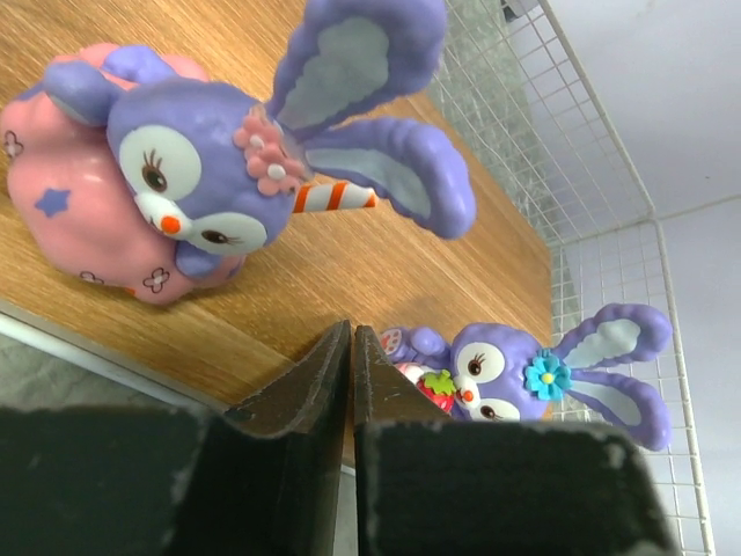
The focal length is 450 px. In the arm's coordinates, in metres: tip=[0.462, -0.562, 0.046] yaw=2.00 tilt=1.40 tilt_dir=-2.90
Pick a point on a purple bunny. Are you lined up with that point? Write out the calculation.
Purple bunny: at (507, 379)
Where the gripper would land if lowered vertically: (350, 334)
Error right in the picture ~ 0.021 m
Error up in the picture ~ -0.016 m
Picture right, in the arm's axes = (cos(yaw), sin(yaw)) = (cos(2.00), sin(2.00)) = (-0.416, 0.909)
Picture up, in the arm's axes = (-sin(yaw), cos(yaw)) = (-0.909, -0.416)
Move = error right * picture right + error up * picture up = 0.021 * (-0.416, 0.909) + (-0.016) * (-0.909, -0.416) = (0.006, 0.026) m
Target = tip + move = (0.462, -0.562) + (0.006, 0.026) = (0.468, -0.536) m
Distance to move = sqrt(0.006**2 + 0.026**2) = 0.027 m
Lined up (within 0.02 m)? 0.027 >= 0.02, so no
